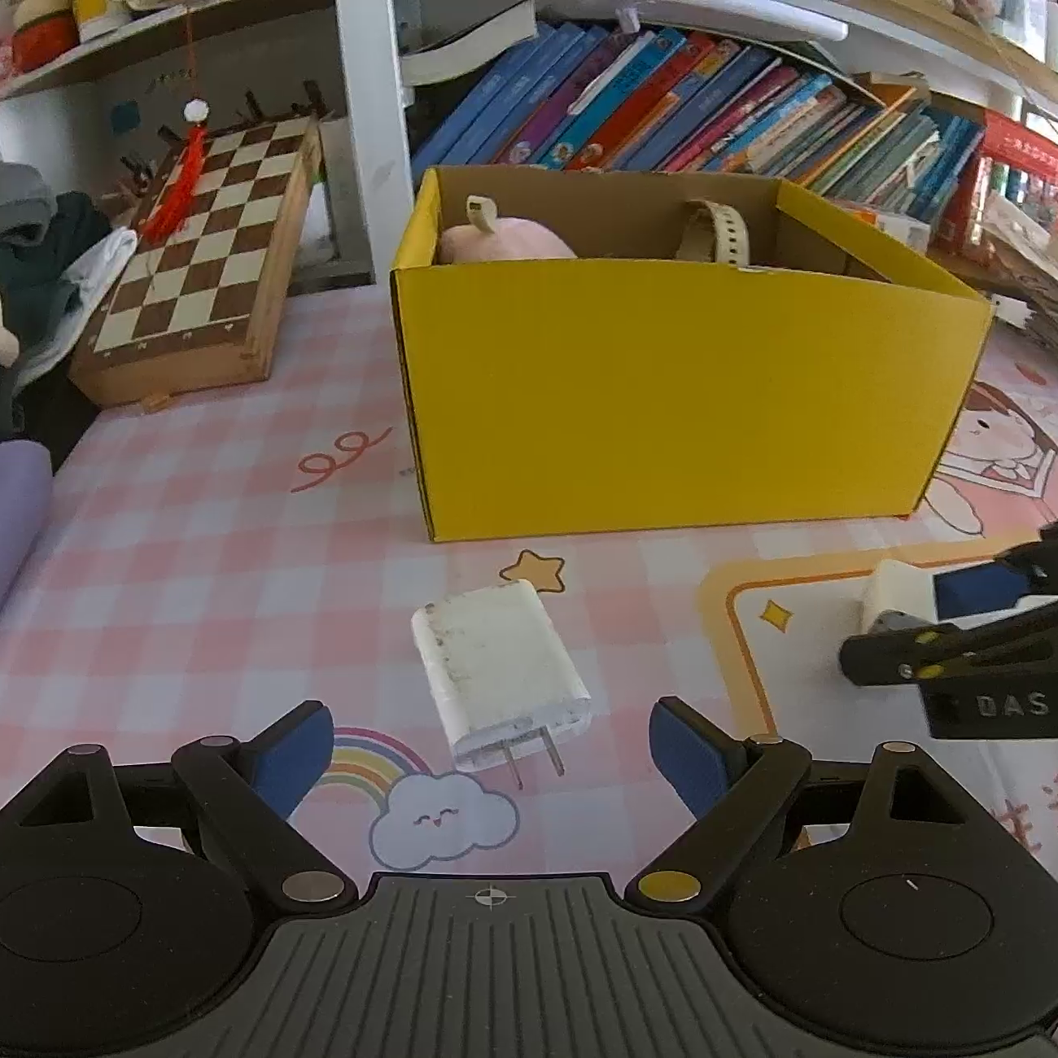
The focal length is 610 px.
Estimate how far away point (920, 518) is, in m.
0.25
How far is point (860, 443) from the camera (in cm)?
21.6
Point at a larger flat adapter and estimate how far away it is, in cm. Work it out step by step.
Position in the image: (500, 664)
Edge pixels: (476, 590), (530, 755)
Size in pixels = sqrt((530 - 476)^2 + (755 - 590)^2) = 174 px
Actual size: about 5.5 cm
Distance from the camera = focal length * actual size / size in pixels = 610 * 5.5 / 174 = 19.3 cm
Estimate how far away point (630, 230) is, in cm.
34.0
